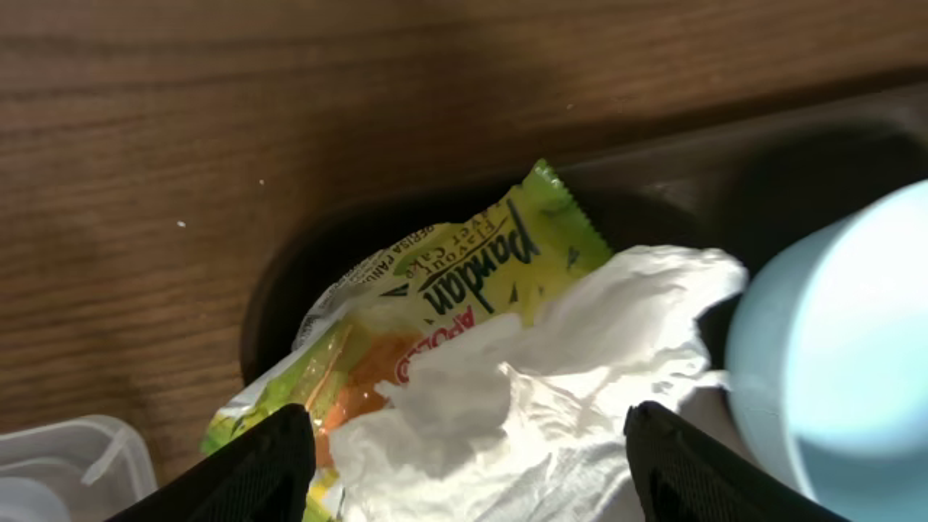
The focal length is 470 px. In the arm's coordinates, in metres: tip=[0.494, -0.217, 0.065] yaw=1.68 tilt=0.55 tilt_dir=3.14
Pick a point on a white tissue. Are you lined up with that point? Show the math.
White tissue: at (495, 447)
Where the gripper would land: (455, 398)
Gap right in the image ≈ 0.011 m
Gap up in the image ≈ -0.013 m
Image right, in the arm's axes = (cos(yaw), sin(yaw)) = (cos(1.68), sin(1.68)) = (-0.109, 0.994)
Image up, in the arm's axes = (-sin(yaw), cos(yaw)) = (-0.994, -0.109)
Move = gap right × image right + gap up × image up = 0.011 × (-0.109, 0.994) + (-0.013) × (-0.994, -0.109) = (0.012, 0.012) m
Goal = tip + move = (0.494, -0.217) + (0.012, 0.012) = (0.506, -0.205) m
Length of the move = √(0.012² + 0.012²) = 0.017 m
Lined up (within 0.02 m)? 0.017 < 0.02, so yes
